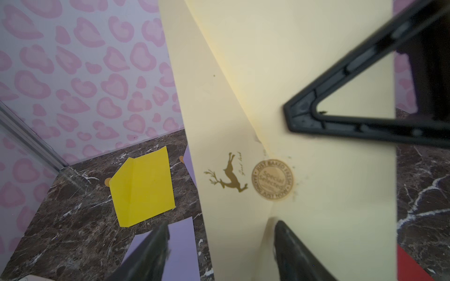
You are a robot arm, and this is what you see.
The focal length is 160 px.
Prompt: To bring the camera into contact with one of the purple envelope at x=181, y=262 or the gold seal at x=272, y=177, which needs less travel?
Response: the gold seal

Prompt: After a quarter turn counterclockwise, is the purple envelope below or above the gold seal?
Response: below

Prompt: If the purple envelope and the gold seal were packed into a tray keeping their left-to-right order from the photo, which end would the purple envelope go in, left or right?
Response: left

